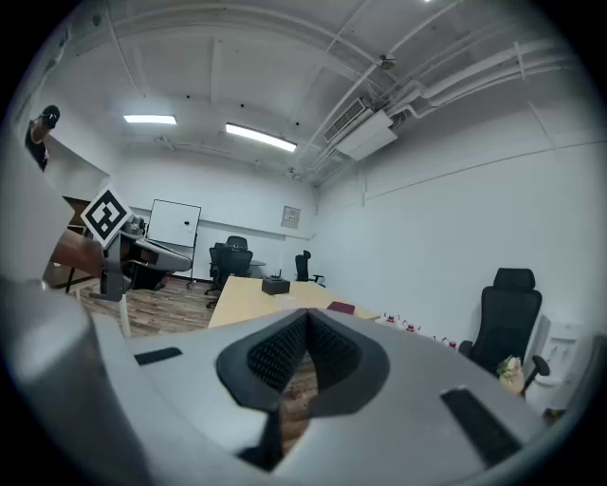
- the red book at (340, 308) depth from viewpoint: 2.7ft
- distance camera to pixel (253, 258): 10.9ft
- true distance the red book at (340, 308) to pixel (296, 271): 9.8ft
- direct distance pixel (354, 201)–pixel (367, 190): 1.1ft
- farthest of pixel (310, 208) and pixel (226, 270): pixel (310, 208)
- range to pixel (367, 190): 7.5ft
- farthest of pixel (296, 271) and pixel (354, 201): pixel (296, 271)
